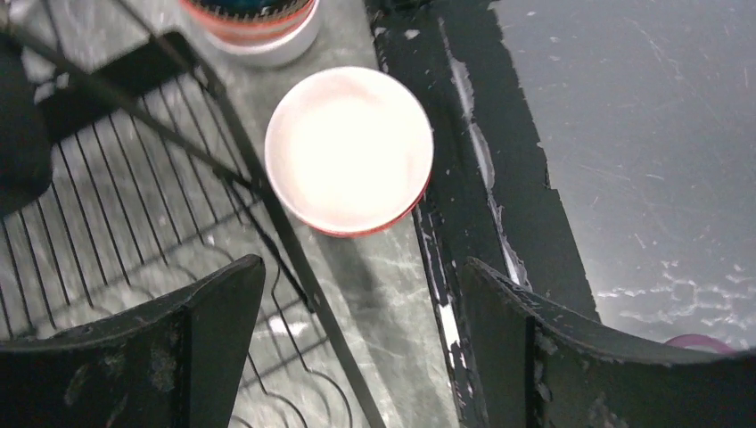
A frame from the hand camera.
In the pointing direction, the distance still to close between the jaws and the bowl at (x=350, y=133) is 152 mm.
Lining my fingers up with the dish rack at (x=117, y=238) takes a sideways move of 234 mm to the left.
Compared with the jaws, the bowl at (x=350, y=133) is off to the left.
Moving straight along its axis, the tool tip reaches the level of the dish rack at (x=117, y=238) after 123 mm.
